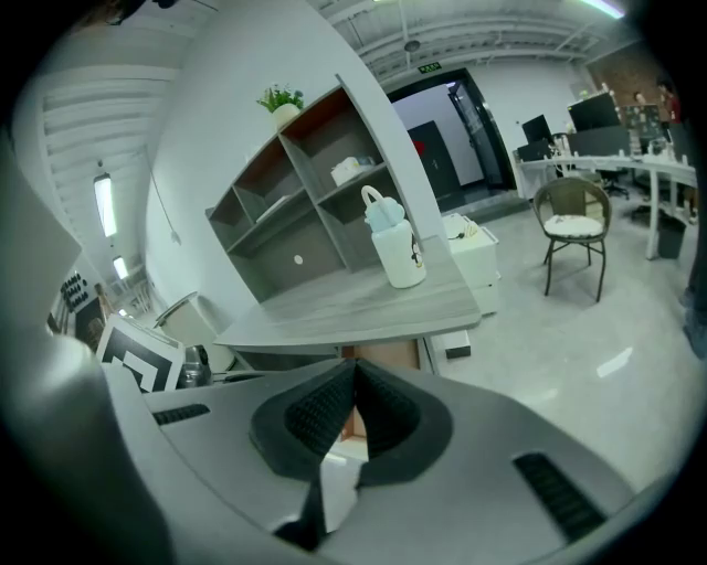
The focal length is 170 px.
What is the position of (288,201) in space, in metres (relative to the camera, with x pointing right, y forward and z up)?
(-0.228, 0.515, 0.273)

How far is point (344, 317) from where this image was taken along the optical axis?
34.6cm

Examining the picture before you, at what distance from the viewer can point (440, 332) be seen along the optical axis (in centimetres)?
20.6

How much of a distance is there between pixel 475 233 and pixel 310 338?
100.8cm

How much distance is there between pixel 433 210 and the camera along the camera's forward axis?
510mm

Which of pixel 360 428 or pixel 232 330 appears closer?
pixel 360 428

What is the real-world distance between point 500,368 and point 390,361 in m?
0.747

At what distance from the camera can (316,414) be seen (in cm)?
6.9

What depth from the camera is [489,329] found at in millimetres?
829

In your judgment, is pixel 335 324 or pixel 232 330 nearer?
pixel 335 324

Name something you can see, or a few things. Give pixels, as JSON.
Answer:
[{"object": "chair", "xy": [574, 227]}]

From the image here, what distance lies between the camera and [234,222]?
77.7 centimetres

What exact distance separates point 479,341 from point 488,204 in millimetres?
2656

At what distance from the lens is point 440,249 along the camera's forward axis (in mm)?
423

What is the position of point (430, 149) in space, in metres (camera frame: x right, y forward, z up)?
(1.561, 2.813, 2.784)

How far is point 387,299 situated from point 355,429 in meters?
0.308

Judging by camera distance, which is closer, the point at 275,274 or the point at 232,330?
the point at 232,330

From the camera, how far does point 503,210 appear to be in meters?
2.117
